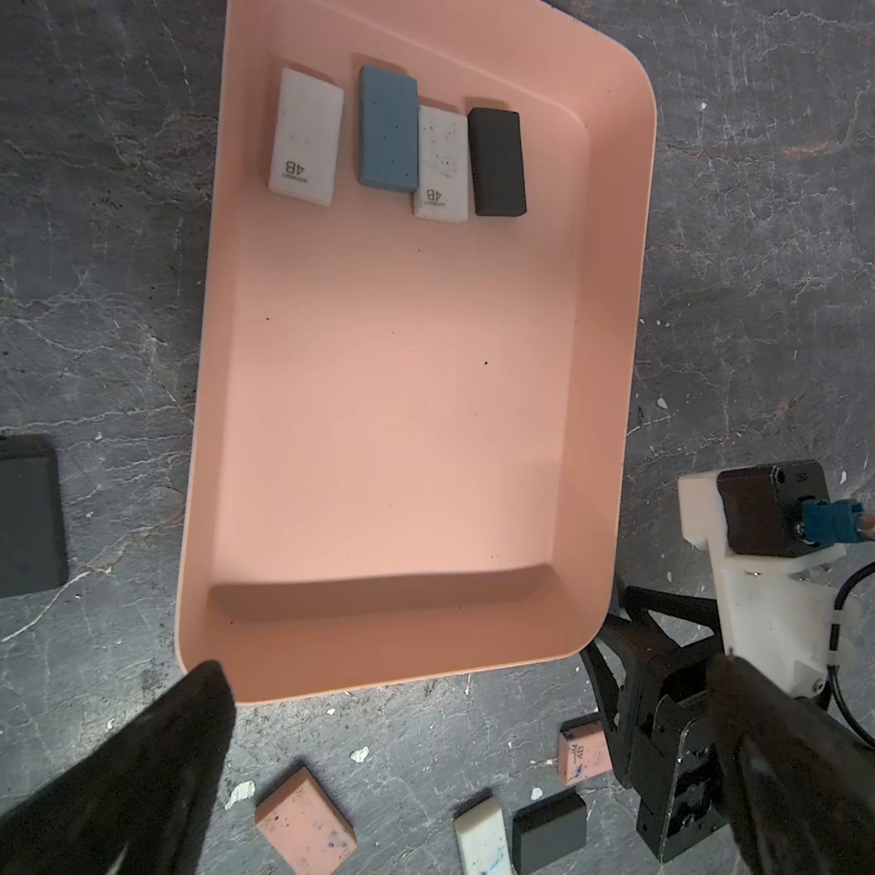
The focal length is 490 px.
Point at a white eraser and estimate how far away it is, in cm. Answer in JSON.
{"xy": [310, 101], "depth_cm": 19.7}
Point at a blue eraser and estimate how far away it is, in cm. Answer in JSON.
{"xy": [389, 111], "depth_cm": 21.0}
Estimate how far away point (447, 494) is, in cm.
23.9
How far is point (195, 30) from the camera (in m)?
0.188
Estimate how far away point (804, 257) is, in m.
0.354
